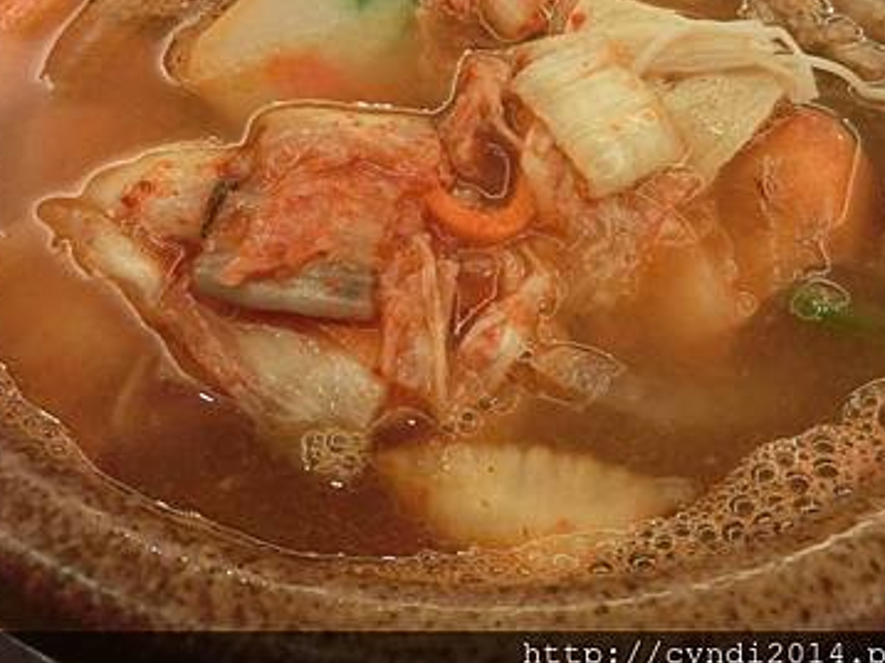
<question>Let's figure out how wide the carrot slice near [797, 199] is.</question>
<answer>From the image, the width of the carrot slice near [797, 199] is estimated at 2.5 cm.</answer>
